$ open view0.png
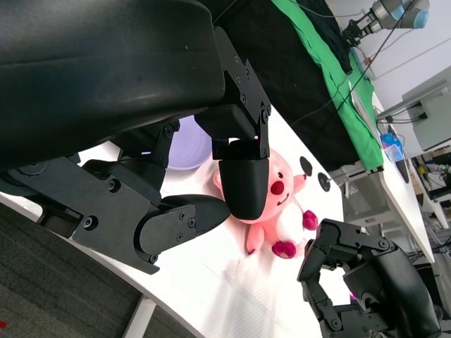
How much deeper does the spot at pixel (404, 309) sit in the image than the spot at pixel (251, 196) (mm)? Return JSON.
{"result_mm": 81}

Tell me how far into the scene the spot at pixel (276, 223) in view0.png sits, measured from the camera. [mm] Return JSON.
{"result_mm": 433}

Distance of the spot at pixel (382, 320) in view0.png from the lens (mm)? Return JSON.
{"result_mm": 236}

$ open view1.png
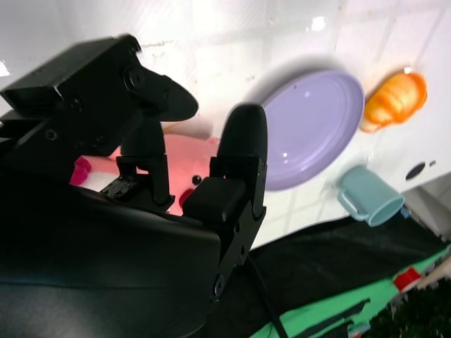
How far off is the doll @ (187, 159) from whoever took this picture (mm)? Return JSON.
{"result_mm": 329}

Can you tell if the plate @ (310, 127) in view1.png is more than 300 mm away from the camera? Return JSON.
{"result": true}

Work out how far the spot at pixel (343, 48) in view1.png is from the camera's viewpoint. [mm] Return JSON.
{"result_mm": 341}

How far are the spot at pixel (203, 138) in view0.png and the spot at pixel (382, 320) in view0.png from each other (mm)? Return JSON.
{"result_mm": 321}

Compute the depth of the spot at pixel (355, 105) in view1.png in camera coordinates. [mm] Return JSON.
{"result_mm": 398}

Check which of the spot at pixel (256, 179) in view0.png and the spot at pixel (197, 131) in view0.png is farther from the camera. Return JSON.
{"result": "spot at pixel (197, 131) in view0.png"}

